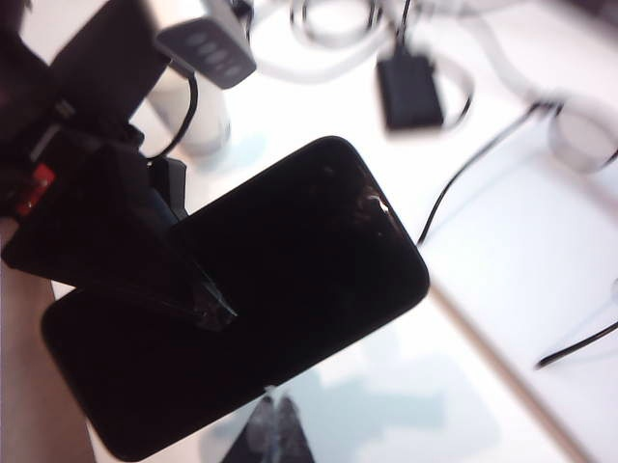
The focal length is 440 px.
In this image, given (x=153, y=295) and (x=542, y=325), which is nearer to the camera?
(x=153, y=295)

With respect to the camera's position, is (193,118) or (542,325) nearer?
(542,325)

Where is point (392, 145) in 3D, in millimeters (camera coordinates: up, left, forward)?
(79, -72, 407)

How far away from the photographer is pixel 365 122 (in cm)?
42.5

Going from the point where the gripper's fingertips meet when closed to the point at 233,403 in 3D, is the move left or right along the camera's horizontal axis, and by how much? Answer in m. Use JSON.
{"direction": "left", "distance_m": 0.021}

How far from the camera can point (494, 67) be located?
43.9 cm

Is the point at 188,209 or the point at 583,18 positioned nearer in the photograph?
the point at 188,209

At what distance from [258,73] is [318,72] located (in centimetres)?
6.7

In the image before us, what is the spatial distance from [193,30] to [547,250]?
0.279 m

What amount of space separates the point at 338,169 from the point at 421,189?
0.767 feet

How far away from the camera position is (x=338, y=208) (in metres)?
0.159

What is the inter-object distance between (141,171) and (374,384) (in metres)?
0.208

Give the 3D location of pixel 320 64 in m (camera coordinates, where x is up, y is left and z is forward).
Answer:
(0.181, -0.006, 0.479)

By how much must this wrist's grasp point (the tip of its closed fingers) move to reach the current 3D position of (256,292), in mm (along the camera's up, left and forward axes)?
(14, 13, 68)

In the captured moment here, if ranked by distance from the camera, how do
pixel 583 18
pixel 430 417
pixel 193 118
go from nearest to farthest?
pixel 430 417 → pixel 193 118 → pixel 583 18

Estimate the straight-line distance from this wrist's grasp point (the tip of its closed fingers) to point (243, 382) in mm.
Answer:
73

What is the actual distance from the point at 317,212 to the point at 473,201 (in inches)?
8.93

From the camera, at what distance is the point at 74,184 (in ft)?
0.535

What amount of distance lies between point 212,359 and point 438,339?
19.4 centimetres

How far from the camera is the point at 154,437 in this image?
0.168 metres

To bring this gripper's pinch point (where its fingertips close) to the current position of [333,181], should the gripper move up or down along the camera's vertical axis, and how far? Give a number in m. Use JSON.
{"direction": "up", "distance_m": 0.055}

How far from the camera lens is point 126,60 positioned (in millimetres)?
173

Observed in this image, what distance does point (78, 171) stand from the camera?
16.2 cm

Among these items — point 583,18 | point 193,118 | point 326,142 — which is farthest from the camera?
point 583,18

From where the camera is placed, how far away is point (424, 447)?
27.7 cm

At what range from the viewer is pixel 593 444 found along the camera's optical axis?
0.257 meters

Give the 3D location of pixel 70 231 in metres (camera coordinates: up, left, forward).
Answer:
(0.000, 0.093, 0.168)
